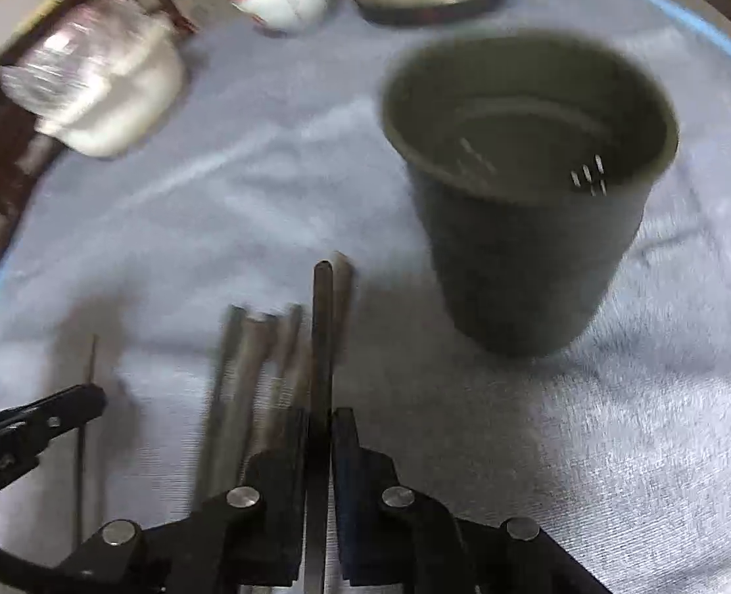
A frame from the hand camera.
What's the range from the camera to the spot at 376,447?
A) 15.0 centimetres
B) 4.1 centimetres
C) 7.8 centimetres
A

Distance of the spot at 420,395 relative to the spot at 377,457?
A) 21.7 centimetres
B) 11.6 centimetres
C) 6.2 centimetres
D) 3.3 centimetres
C

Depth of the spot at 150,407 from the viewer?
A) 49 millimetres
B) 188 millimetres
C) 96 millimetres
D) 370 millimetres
B

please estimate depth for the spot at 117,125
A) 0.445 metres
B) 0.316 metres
B

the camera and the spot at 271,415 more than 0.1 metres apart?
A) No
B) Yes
B

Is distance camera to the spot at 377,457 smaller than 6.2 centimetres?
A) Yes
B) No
B

